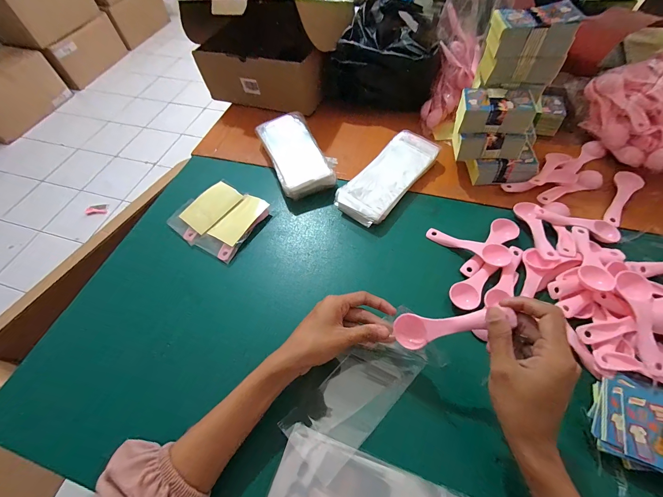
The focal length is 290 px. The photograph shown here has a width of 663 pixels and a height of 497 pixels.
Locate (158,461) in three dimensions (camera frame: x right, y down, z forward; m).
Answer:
(-0.151, 0.185, 0.255)

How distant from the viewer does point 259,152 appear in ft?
1.840

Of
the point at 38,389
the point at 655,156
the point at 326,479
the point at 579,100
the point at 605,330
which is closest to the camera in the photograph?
the point at 326,479

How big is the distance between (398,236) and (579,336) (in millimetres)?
242

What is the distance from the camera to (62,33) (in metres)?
1.923

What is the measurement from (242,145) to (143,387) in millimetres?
438

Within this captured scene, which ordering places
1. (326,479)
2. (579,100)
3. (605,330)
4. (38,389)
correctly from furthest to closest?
(579,100)
(38,389)
(605,330)
(326,479)

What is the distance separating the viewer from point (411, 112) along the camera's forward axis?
58.9cm

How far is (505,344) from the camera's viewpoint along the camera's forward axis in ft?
0.802

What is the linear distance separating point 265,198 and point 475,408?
41.2 cm

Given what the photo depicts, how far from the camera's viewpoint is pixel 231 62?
567 millimetres

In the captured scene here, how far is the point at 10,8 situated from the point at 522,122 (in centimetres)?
260.6

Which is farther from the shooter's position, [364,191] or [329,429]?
[364,191]

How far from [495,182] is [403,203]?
0.153m

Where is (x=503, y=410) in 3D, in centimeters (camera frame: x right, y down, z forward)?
(13.8, 13.0, 23.4)

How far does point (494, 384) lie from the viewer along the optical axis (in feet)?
0.785

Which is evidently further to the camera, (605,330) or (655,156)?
(655,156)

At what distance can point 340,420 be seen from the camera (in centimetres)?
30.8

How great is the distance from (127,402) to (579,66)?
0.874m

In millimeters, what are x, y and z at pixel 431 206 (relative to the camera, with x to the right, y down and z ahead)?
(159, -66, 463)

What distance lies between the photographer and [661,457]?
260 mm

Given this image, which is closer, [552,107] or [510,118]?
[510,118]

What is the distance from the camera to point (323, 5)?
0.619 meters
